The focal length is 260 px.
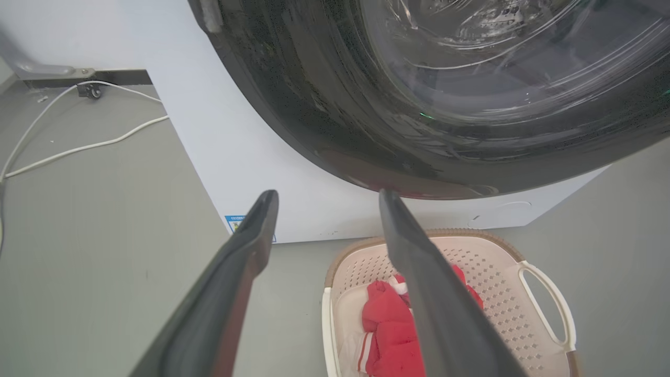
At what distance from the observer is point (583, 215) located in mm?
611

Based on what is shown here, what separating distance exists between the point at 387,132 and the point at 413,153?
0.042 metres

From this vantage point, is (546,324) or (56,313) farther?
(56,313)

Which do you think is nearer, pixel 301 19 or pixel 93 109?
pixel 301 19

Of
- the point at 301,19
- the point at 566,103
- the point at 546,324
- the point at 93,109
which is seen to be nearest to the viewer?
the point at 301,19

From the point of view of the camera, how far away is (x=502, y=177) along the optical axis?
0.307 meters

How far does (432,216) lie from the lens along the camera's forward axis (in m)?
0.459

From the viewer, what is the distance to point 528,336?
1.156ft

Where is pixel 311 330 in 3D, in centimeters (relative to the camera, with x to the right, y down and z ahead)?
(-3.7, 25.3, 43.0)

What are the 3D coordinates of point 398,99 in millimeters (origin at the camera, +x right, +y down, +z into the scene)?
(60, -75, 239)

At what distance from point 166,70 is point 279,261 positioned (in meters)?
0.389

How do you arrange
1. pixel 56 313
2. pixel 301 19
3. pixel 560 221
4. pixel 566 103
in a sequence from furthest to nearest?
pixel 560 221 → pixel 56 313 → pixel 566 103 → pixel 301 19

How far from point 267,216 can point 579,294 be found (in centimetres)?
68.9

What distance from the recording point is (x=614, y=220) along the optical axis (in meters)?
0.607

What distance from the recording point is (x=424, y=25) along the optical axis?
0.239 metres

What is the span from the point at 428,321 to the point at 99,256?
660mm

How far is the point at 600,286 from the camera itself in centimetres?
50.2

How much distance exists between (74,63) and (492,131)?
1.131 meters

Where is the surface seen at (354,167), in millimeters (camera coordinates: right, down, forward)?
(21, -14, 264)

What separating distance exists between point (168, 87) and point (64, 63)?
0.917m

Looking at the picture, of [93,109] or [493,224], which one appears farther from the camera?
[93,109]

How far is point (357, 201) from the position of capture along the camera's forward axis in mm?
395

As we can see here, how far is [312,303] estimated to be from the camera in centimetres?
45.5
